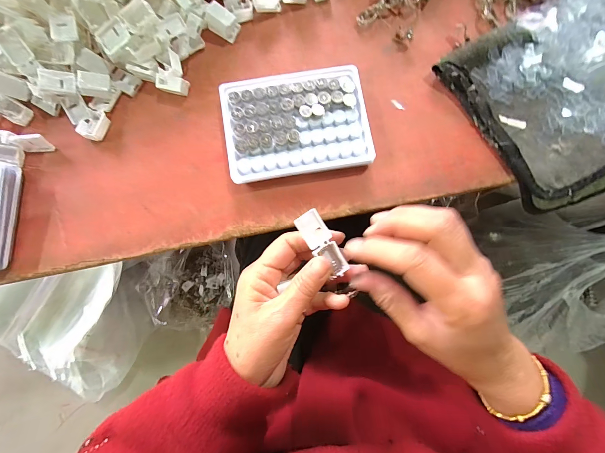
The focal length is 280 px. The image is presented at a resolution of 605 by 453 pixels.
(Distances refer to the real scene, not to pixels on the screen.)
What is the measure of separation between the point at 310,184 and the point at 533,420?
238 mm

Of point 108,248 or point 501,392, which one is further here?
point 108,248

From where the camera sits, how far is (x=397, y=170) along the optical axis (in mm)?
266

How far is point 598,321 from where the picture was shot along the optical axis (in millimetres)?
550

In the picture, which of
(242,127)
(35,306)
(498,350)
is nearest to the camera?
(498,350)

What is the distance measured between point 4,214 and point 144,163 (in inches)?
4.81

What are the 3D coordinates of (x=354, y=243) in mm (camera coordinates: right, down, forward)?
(35, 12, 192)

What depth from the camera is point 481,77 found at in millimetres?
271

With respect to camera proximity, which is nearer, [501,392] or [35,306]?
[501,392]

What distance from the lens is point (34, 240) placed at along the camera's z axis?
0.258 meters

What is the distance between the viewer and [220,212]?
0.855ft

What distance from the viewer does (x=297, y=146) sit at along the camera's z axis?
0.848 ft

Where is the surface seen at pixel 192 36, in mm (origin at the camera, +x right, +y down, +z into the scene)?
(-104, -181, 269)

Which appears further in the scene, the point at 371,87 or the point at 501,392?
the point at 371,87

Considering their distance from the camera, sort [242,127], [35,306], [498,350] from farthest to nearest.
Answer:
[35,306] > [242,127] > [498,350]

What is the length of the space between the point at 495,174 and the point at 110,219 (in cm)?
36.2

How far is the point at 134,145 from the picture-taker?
0.273 metres

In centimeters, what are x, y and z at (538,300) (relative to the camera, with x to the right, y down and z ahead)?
(50.7, 15.8, 60.4)

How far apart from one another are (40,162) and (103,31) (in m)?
0.134

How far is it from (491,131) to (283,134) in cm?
19.4

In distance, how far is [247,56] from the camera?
28.5 cm

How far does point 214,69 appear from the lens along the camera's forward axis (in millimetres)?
282

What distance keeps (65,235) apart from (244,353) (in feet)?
0.675
